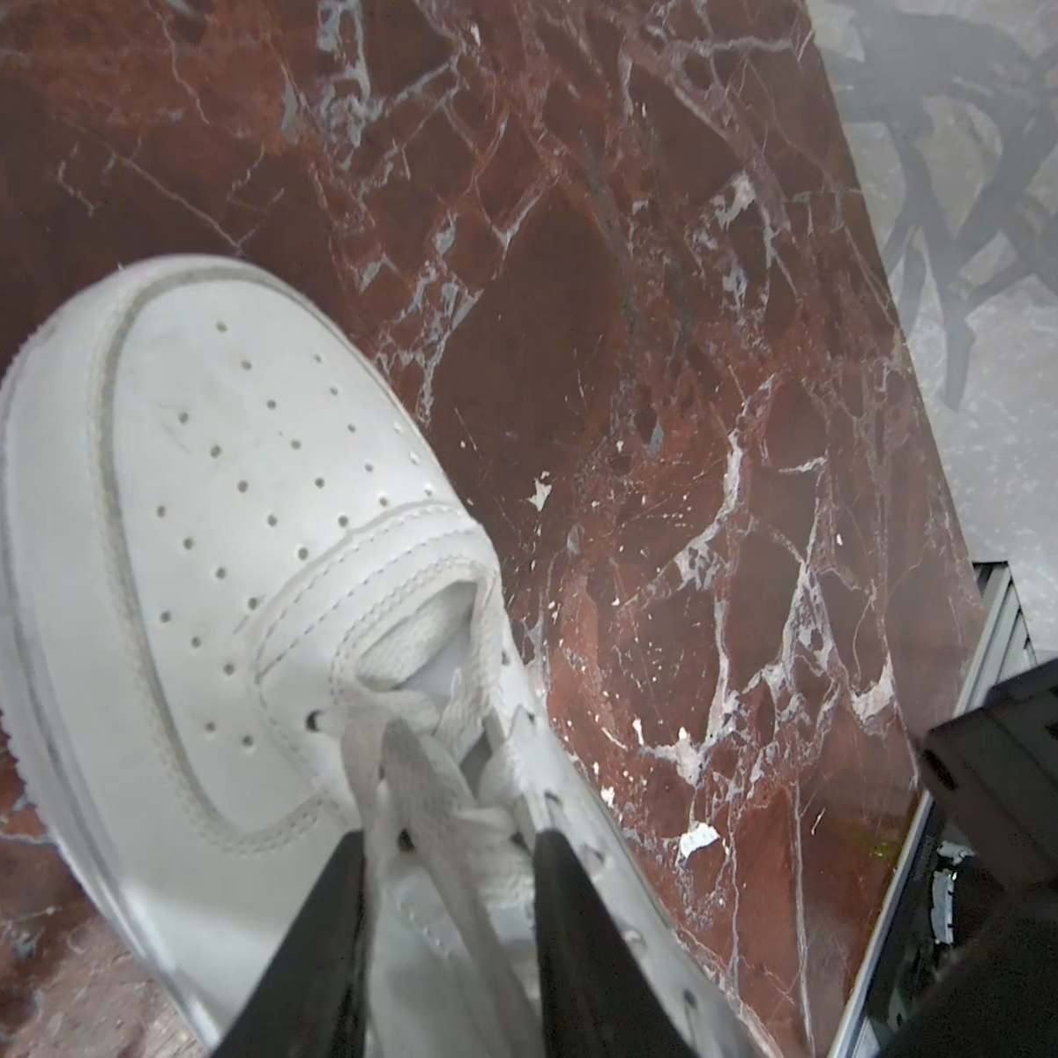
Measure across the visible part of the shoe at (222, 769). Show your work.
Real span: about 9.5 cm
Opposite edges: (63, 852), (506, 624)
Span in pixels = sqrt((506 - 63)^2 + (852 - 624)^2) = 498 px
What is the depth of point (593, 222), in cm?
25.8
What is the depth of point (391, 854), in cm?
9.4
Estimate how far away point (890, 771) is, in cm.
36.9
